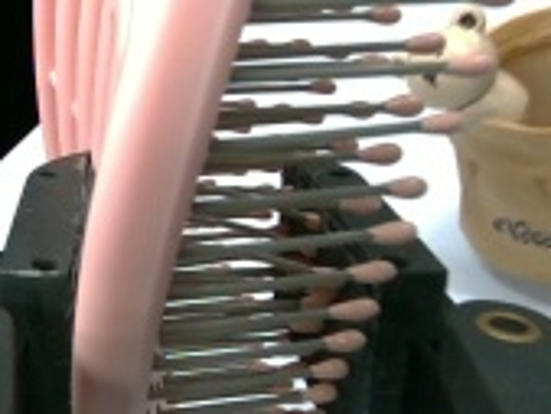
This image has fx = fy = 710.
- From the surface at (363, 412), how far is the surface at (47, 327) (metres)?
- 0.038 metres.
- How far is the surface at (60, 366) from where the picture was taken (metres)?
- 0.074 metres.
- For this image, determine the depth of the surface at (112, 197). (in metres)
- 0.059 metres.
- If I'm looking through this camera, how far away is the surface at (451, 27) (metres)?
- 0.230 metres.
